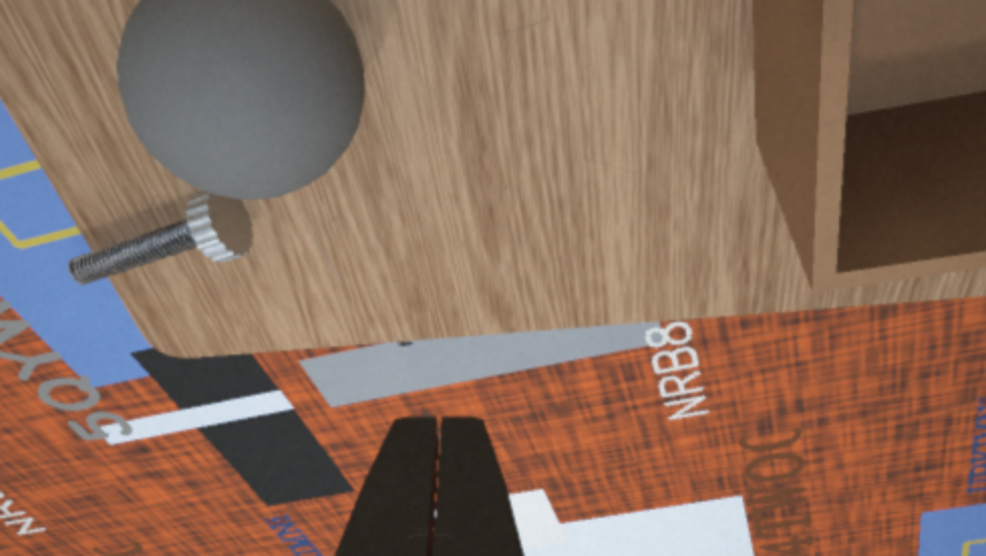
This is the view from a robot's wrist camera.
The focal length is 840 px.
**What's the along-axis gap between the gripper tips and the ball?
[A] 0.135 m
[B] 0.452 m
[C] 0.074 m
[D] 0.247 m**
C

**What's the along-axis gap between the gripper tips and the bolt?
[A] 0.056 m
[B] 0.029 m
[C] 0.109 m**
C

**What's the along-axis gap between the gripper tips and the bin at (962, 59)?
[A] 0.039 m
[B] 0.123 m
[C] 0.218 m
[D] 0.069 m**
B

